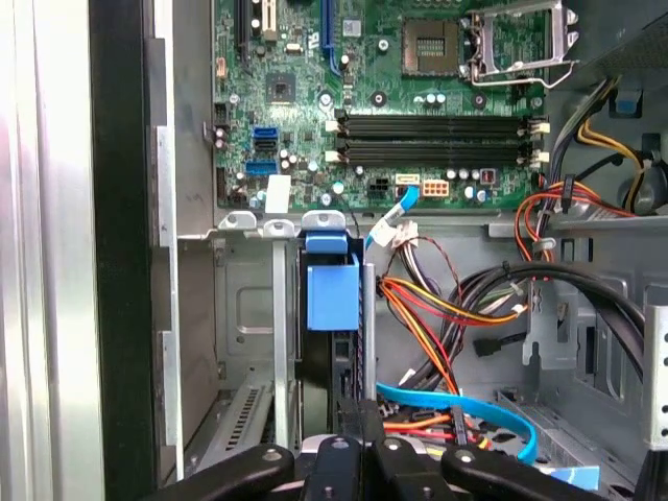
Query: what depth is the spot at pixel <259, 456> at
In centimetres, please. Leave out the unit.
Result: 10.4
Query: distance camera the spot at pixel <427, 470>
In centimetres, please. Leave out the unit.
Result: 9.6
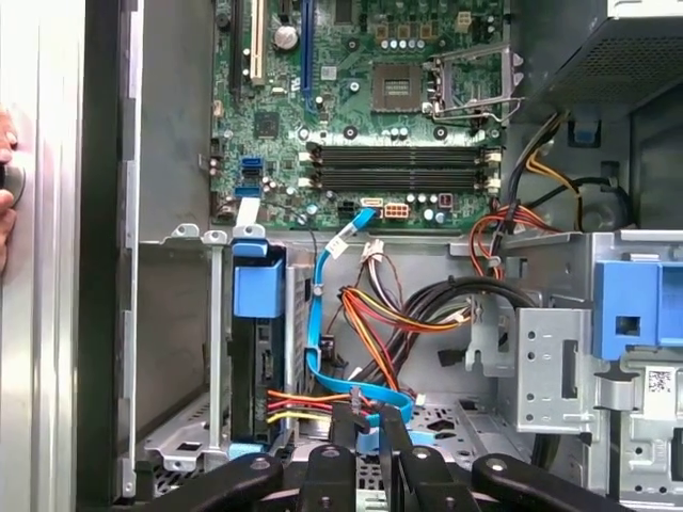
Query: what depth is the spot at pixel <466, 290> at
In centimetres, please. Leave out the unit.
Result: 30.5
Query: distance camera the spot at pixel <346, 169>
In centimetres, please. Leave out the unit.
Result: 35.3
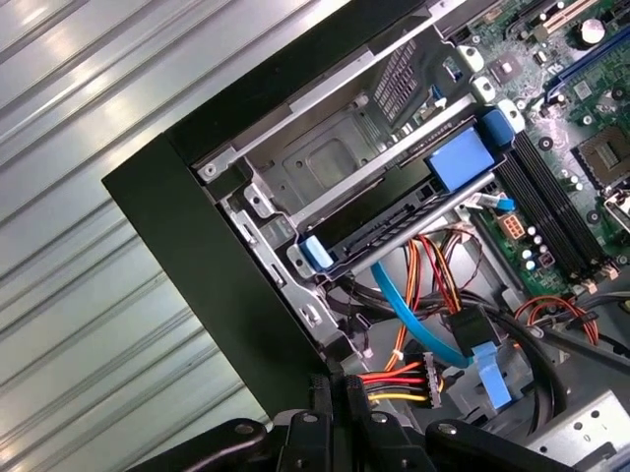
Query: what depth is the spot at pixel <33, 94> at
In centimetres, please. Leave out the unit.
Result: 34.1
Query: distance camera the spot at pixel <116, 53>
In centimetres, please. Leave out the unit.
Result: 34.1
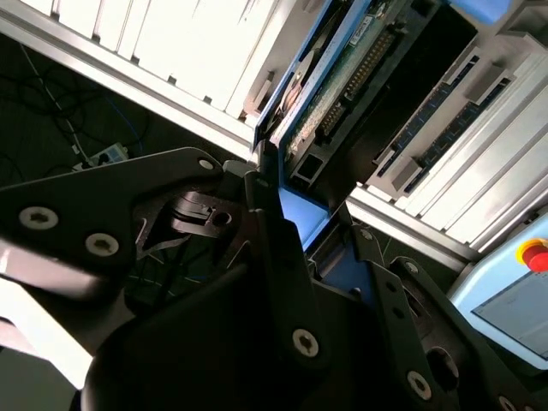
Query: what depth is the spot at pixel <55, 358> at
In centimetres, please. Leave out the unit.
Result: 6.5
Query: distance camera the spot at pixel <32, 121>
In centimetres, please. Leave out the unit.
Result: 124.8
